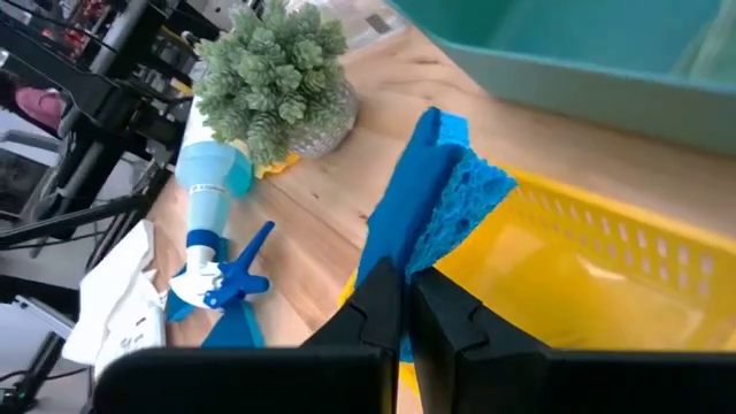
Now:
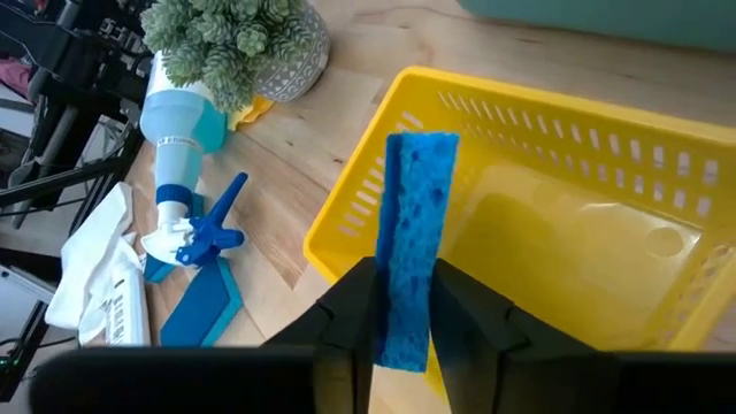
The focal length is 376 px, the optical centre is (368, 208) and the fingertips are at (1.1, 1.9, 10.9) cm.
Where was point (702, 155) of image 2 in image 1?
[698, 252]
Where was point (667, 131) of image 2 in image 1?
[668, 230]
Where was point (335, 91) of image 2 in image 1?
[360, 150]
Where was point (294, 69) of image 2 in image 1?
[325, 131]
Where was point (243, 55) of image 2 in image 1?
[283, 121]
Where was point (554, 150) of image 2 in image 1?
[570, 228]
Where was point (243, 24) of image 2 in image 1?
[286, 95]
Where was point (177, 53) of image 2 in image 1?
[225, 117]
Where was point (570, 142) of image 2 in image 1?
[584, 224]
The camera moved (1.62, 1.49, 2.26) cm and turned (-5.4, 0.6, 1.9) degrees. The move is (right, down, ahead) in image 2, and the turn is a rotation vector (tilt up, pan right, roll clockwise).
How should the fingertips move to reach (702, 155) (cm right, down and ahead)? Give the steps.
In image 1: (698, 252)
Lens distortion: small
Corrected for the turn = (698, 252) rotated by (5.4, -0.6, -1.9) degrees = (690, 205)
Shift in y = 205 − 155 = 50 px
Pixels from centre = 205 − 208 = -3 px
Depth = (focal length × move down − pixels from centre × move ahead) ÷ shift = (376 × 1.49 − (-3) × 2.26) ÷ 50 = (560.24 − (-6.78)) ÷ 50 = 567.02 ÷ 50 = 11.3 cm
Right of the camera ≈ 10.2 cm
Down from the camera ≈ -1.6 cm
Offset = (right, down, depth) − fingertips = (10.2, -1.6, 11.3) − (1.1, 1.9, 10.9) = (9.1, -3.5, 0.4) cm
Would closing now pinch that exact spot? no
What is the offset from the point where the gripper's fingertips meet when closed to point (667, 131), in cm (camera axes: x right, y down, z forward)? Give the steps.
In image 1: (668, 230)
Lens distortion: small
Corrected for the turn = (668, 230) rotated by (5.4, -0.6, -1.9) degrees = (662, 185)
Shift in y = 185 − 131 = 54 px
Pixels from centre = 185 − 208 = -23 px
Depth = (focal length × move down − pixels from centre × move ahead) ÷ shift = (376 × 1.49 − (-23) × 2.26) ÷ 54 = (560.24 − (-51.98)) ÷ 54 = 612.22 ÷ 54 = 11.3 cm
Right of the camera = (x − centre x) × depth ÷ focal length = (667 − 368) × 11.3 ÷ 376 = 9.0 cm
Down from the camera = (y − centre y) × depth ÷ focal length = (131 − 208) × 11.3 ÷ 376 = -2.3 cm
Offset = (right, down, depth) − fingertips = (9.0, -2.3, 11.3) − (1.1, 1.9, 10.9) = (7.9, -4.2, 0.4) cm
Would closing now pinch that exact spot? no
